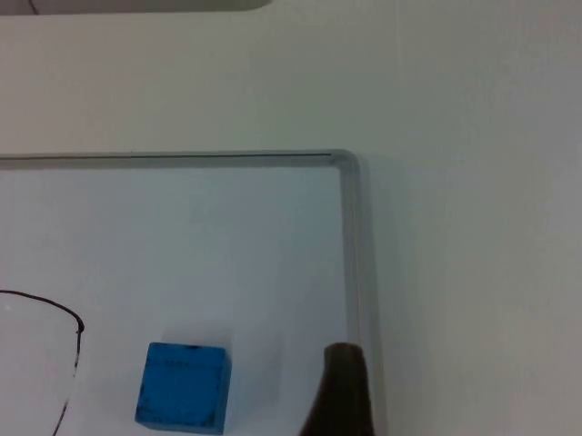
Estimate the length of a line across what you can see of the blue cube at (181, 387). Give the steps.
Physical size: about 6.0 cm
Edges: (141, 384), (229, 392)
Size in pixels = sqrt((229 - 141)^2 + (392 - 384)^2) = 88 px
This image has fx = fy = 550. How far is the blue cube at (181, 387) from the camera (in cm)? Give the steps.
Depth = focal length * physical size / size in pixels = 550 * 6.0 / 88 = 37.5 cm
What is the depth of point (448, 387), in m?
0.40
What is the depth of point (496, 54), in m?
0.55
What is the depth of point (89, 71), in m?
0.55
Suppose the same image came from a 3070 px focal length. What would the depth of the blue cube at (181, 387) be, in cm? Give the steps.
Depth = focal length * physical size / size in pixels = 3070 * 6.0 / 88 = 209.3 cm
